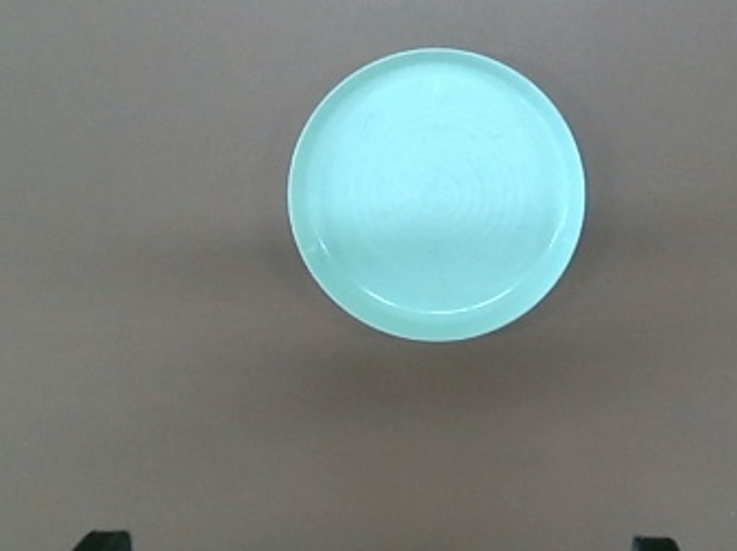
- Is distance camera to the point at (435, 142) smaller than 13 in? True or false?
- false
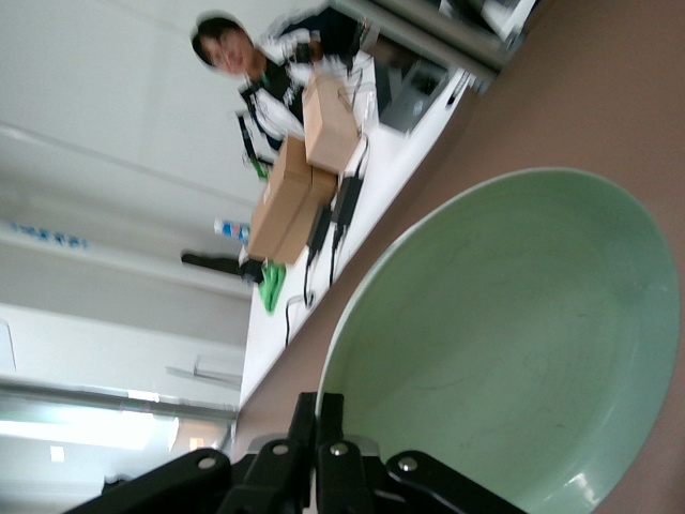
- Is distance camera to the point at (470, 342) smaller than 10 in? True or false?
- true
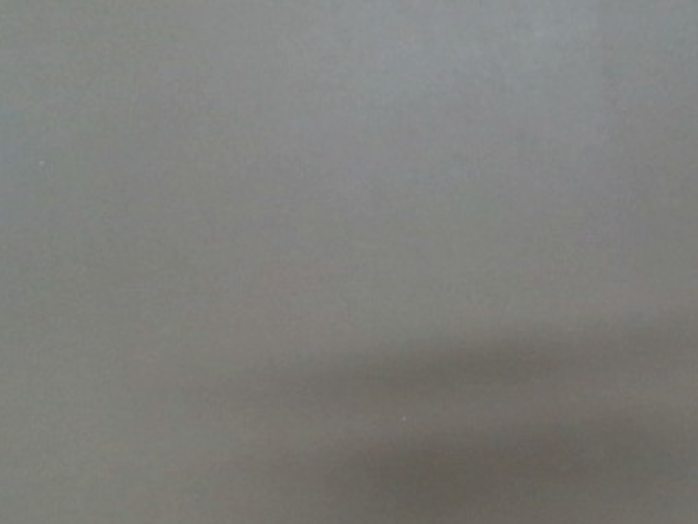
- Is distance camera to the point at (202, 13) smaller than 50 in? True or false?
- true
